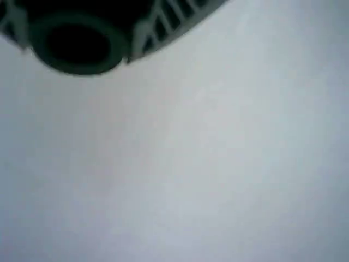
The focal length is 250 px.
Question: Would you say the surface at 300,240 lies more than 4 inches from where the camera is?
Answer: yes

